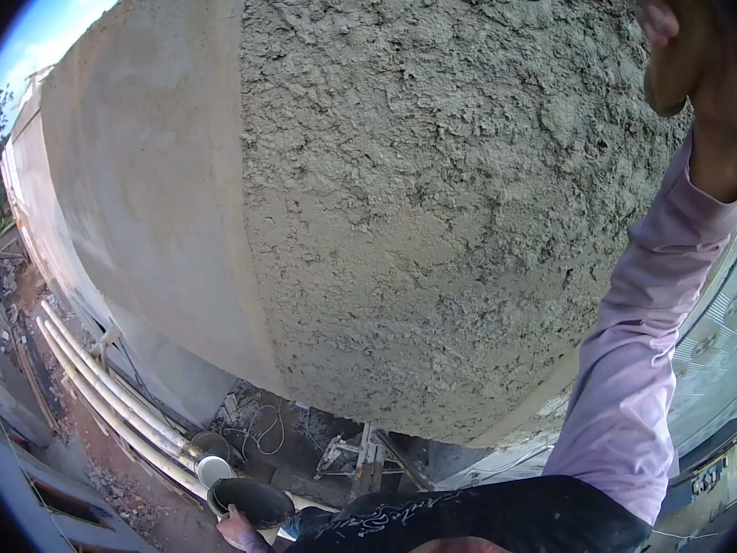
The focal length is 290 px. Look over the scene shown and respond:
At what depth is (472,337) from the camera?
24.31 inches

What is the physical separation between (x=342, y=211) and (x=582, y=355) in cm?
44.6

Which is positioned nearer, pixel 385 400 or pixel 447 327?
pixel 447 327

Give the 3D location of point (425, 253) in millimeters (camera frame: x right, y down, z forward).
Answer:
(105, -42, 518)

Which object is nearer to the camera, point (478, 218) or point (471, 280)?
point (478, 218)

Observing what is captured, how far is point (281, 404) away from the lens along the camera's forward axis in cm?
429.7

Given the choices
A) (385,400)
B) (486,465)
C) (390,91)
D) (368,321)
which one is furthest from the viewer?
(486,465)

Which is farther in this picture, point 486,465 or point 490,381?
point 486,465

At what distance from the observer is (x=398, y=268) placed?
0.56 meters

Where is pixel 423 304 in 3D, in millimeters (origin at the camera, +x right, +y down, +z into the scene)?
(117, 61, 598)

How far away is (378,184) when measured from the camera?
45.5 cm

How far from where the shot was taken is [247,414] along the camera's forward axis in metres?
3.91

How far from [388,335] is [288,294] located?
27.0 cm

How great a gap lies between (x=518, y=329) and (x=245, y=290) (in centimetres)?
70.6

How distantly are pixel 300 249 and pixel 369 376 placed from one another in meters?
0.47

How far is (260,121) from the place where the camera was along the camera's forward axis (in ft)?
1.41

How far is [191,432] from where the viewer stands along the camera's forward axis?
3.65 m

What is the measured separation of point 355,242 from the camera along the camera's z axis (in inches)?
21.40

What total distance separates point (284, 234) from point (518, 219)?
458 mm

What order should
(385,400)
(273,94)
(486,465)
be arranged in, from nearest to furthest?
(273,94), (385,400), (486,465)

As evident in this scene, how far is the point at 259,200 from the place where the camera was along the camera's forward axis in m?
0.54

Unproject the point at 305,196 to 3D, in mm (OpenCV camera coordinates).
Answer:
(-119, -150, 511)

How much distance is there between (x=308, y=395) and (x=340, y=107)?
103.9 cm
